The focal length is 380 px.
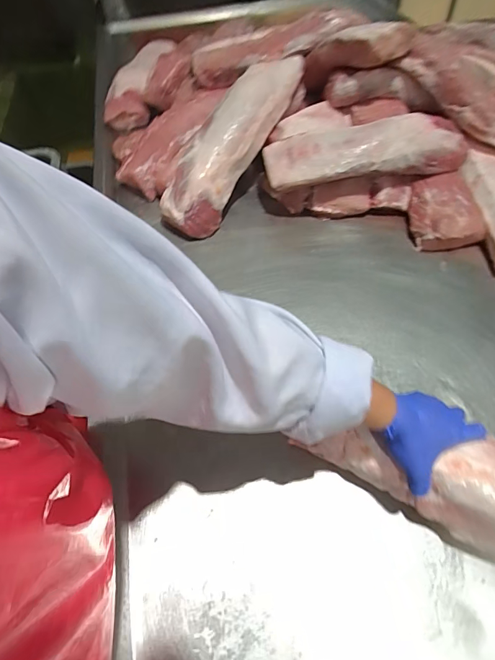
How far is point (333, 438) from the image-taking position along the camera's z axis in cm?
49.5

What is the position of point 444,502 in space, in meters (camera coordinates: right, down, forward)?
(0.235, 0.206, 0.452)

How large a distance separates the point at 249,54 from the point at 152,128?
28.7 centimetres

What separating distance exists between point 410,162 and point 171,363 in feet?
2.42

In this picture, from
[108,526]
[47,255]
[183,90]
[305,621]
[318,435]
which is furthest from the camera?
[183,90]

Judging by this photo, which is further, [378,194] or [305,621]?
[378,194]

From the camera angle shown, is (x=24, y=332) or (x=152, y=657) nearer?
(x=24, y=332)

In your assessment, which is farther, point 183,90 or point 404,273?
point 183,90

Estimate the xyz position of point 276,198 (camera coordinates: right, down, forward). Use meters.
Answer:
(0.068, -0.302, 0.872)

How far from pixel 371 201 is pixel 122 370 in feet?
2.46

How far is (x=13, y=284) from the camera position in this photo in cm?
17.6

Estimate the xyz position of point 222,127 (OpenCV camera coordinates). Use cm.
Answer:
(-5.1, -41.5, 77.6)

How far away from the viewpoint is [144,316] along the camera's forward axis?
24.2cm

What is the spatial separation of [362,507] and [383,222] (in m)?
0.59

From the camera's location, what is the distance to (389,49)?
810mm

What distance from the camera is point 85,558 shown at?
0.29 m

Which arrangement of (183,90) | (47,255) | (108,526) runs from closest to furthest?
(47,255) < (108,526) < (183,90)

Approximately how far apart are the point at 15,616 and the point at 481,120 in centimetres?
107.6

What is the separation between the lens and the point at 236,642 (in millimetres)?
430

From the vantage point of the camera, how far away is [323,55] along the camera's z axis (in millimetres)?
873

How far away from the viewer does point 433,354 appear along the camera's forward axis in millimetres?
634

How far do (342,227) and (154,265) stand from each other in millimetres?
651

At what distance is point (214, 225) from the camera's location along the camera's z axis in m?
0.81
